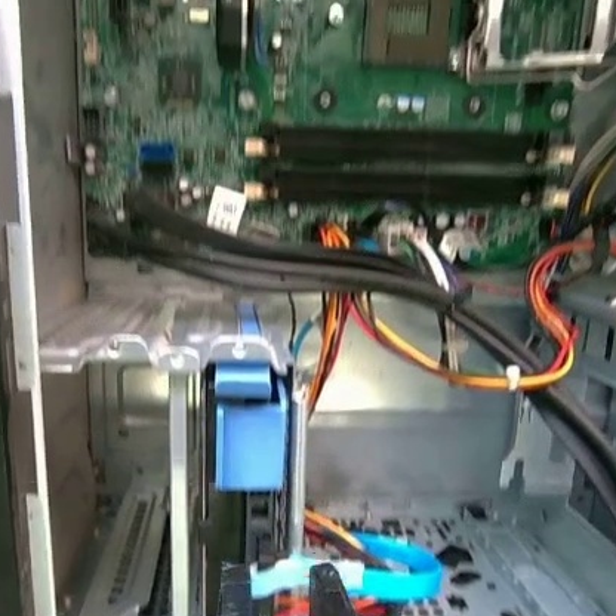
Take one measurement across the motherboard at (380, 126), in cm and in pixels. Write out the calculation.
True size: about 24.1 cm
Opposite edges: (83, 126), (567, 126)
Size in the image = 567 - 83 = 484 px
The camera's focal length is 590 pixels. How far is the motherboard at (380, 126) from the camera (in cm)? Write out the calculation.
Distance = focal length * true size / size in the image = 590 * 24.1 / 484 = 29.4 cm
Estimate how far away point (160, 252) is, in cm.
24.3
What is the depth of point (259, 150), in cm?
27.5
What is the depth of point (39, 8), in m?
0.225
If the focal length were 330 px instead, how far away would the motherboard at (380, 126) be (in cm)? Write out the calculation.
Distance = focal length * true size / size in the image = 330 * 24.1 / 484 = 16.4 cm
